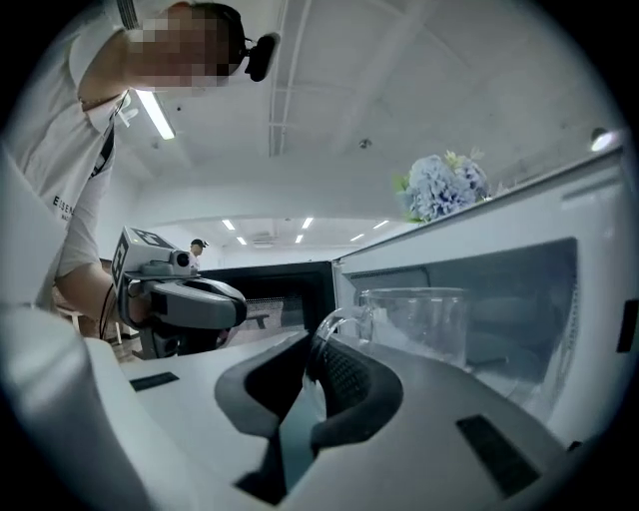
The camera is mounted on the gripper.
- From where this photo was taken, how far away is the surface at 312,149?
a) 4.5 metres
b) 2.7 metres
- b
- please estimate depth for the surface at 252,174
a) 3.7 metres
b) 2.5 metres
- b
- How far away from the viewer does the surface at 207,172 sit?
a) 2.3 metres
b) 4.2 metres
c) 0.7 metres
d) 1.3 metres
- a
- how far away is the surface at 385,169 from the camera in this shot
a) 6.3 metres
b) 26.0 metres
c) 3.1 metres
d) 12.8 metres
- c
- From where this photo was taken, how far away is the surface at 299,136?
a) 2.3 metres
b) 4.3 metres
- a
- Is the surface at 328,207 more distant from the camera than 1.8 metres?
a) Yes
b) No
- a
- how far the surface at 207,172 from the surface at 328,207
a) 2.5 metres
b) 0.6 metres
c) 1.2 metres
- a
